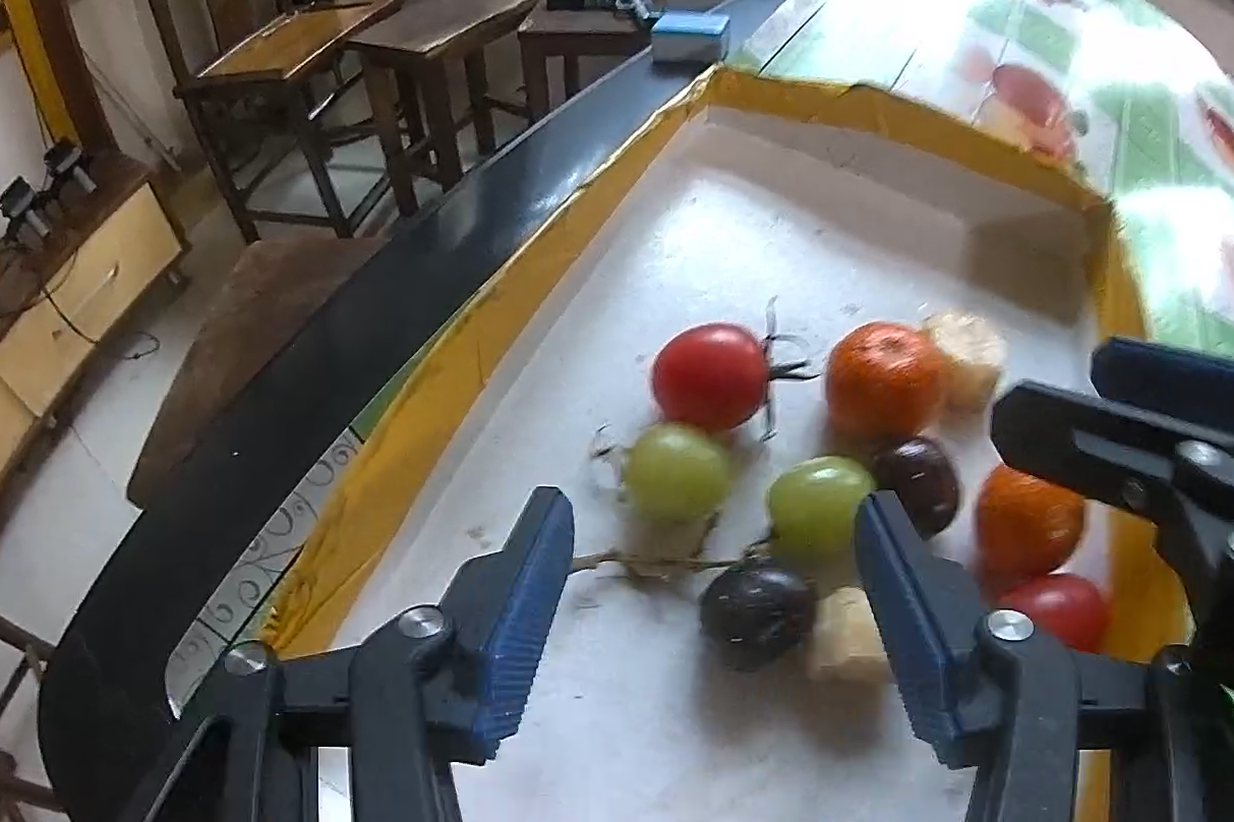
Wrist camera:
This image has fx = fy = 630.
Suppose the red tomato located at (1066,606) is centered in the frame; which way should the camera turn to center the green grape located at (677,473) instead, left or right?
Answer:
Left.
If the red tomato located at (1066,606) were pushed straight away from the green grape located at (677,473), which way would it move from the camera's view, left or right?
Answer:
Right.
